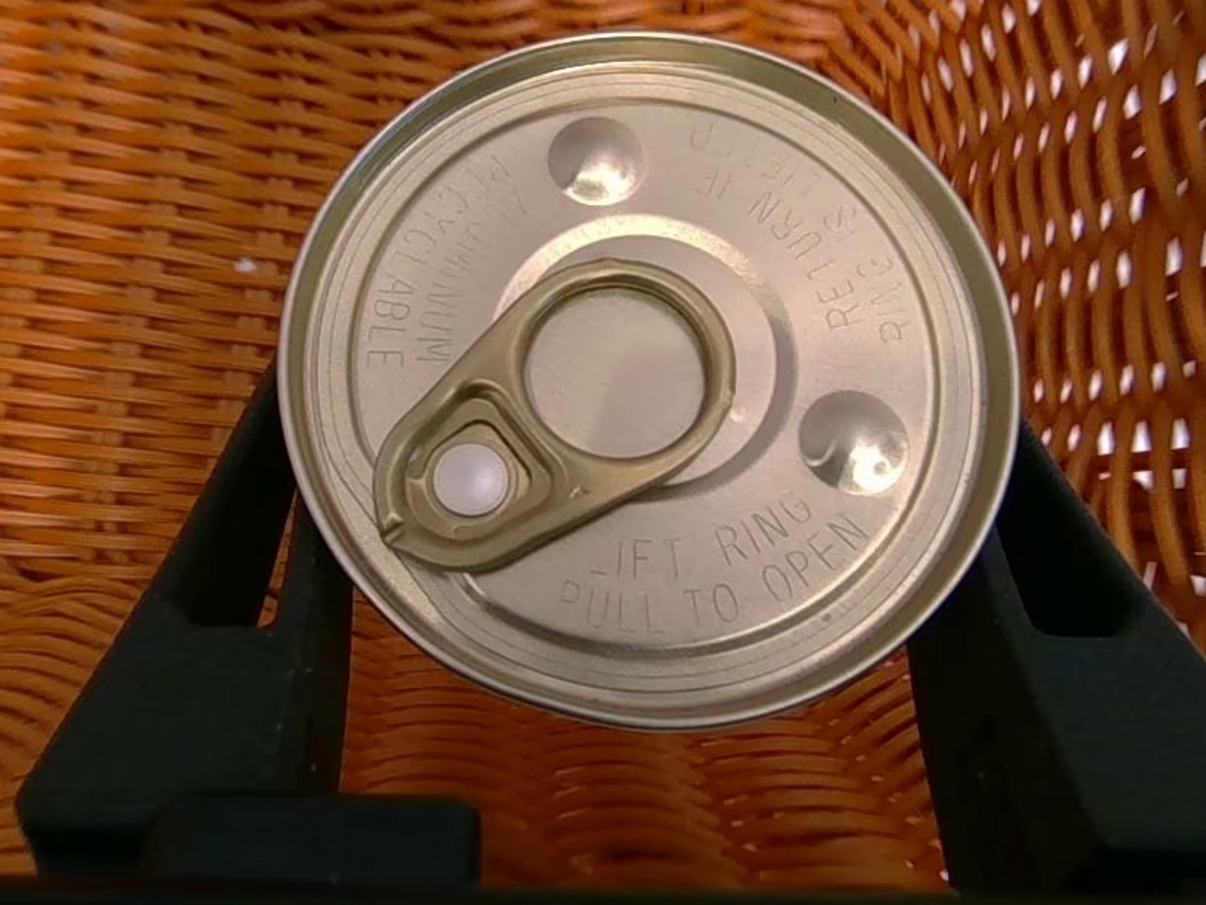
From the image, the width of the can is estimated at 3 in.
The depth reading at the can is 4 in.
